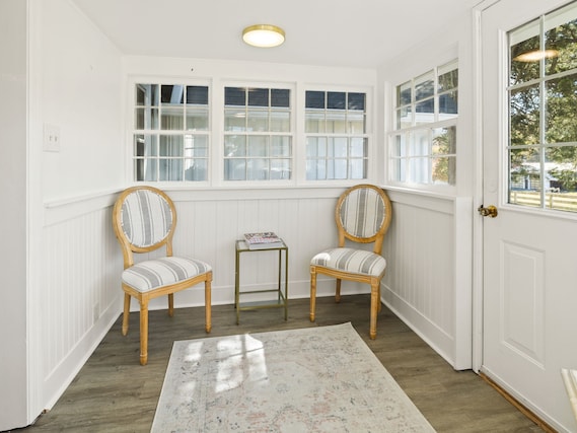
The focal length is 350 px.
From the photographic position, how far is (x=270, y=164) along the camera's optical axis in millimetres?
3387

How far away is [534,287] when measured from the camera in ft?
5.88

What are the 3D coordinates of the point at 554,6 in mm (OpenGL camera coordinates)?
(1235, 977, -1653)

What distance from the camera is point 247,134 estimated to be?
3300 mm

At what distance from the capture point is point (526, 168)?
1.87m

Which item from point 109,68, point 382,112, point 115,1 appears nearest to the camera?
point 115,1

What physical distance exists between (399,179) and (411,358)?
5.16ft

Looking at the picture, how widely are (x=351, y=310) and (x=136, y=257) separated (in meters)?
1.96

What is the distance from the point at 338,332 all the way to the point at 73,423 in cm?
175

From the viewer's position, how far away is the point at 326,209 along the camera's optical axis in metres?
3.45

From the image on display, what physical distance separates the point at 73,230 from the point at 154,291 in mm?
622

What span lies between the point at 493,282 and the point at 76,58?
2840 millimetres

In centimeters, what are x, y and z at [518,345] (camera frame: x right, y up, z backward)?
(124, -69, -191)

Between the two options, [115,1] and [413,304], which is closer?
[115,1]

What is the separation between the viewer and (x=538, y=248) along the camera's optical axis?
1.76m

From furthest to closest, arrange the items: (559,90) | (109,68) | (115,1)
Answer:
(109,68) > (115,1) > (559,90)

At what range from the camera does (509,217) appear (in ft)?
6.38

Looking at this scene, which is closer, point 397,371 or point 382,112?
point 397,371

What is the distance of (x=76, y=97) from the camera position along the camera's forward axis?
217cm

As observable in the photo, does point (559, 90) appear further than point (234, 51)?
No

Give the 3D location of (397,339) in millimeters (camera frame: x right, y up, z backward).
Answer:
(806, -913, -2635)

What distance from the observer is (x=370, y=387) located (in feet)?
6.61

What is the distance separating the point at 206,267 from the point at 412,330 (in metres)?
1.68
